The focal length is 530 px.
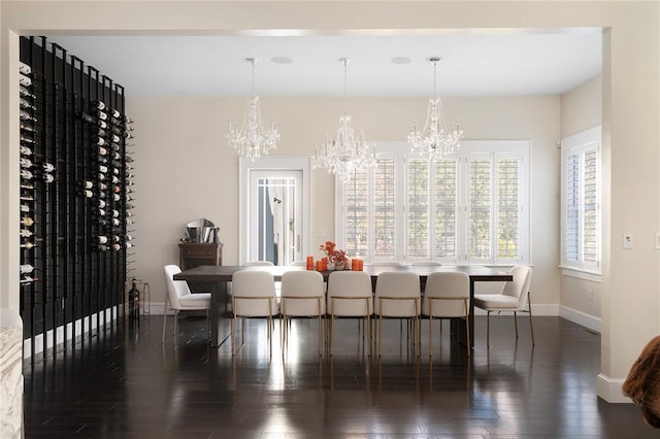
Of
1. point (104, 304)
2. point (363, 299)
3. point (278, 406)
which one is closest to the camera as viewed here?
point (278, 406)

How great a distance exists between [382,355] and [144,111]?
16.2ft

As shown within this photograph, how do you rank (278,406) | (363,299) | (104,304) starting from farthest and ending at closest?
(104,304), (363,299), (278,406)

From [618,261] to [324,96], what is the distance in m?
4.80

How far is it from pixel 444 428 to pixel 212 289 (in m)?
3.00

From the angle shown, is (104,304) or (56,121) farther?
(104,304)

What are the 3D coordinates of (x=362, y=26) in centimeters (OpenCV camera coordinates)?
(24, -145, 395)

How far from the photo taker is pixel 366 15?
3.95 m

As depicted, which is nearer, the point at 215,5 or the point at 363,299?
the point at 215,5

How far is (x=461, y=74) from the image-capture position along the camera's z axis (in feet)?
21.2

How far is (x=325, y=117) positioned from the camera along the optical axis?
7641 mm

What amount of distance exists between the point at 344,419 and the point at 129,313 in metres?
4.66

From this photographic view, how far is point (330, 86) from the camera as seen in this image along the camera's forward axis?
703cm

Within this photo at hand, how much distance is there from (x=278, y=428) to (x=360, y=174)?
4821mm

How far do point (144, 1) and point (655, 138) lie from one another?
3926mm

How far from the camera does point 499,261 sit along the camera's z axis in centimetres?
761

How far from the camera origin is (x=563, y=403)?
3797 mm

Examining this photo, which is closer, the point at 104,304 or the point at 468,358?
the point at 468,358

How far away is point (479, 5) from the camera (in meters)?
3.94

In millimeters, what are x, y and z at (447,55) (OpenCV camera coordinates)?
(1277, -1795, 5742)

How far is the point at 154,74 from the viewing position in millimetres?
6492

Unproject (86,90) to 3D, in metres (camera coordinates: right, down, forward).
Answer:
(-2.93, -1.55, 6.32)

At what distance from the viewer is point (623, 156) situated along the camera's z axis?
390 centimetres
